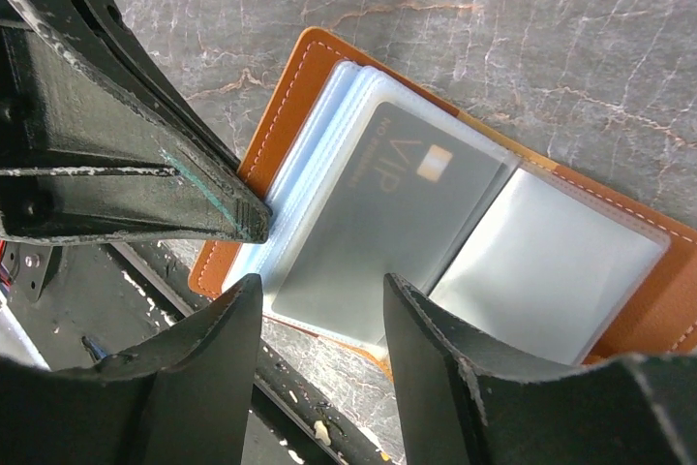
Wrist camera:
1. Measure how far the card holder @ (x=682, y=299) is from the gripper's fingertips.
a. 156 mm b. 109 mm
b
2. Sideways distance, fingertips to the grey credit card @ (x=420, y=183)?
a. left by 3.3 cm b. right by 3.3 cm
b
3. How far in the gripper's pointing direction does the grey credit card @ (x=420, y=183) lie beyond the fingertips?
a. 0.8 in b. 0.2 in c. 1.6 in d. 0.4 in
a
